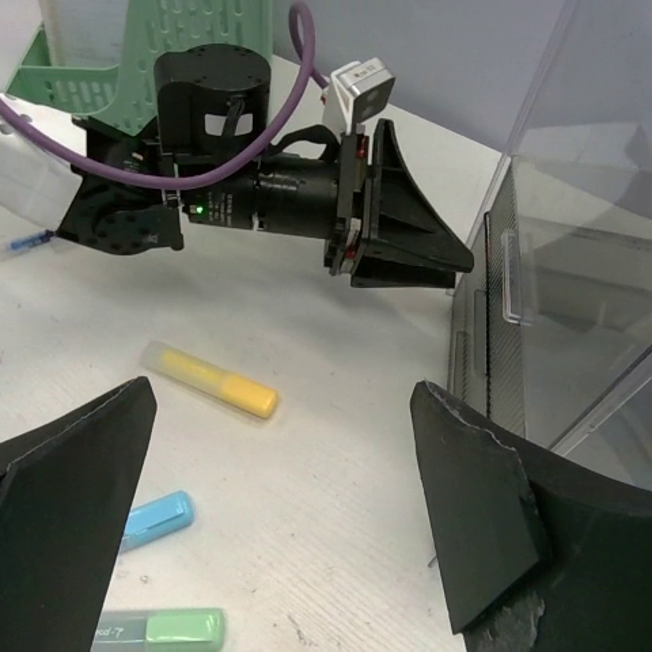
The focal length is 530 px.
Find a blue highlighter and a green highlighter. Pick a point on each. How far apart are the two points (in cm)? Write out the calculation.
Blue highlighter: at (166, 515), depth ≈ 35.2 cm
Green highlighter: at (170, 630), depth ≈ 32.5 cm
Gap in the image plane ≈ 6.3 cm
Depth gap = 35.2 - 32.5 = 2.7 cm
Straight-line distance = √(gap in the image plane² + depth gap²) = √(6.3² + 2.7²) = 6.9 cm
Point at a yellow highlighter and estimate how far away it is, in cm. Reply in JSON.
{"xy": [242, 393], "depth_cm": 40.9}
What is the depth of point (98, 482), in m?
0.11
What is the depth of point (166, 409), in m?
0.41
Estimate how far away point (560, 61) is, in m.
0.32
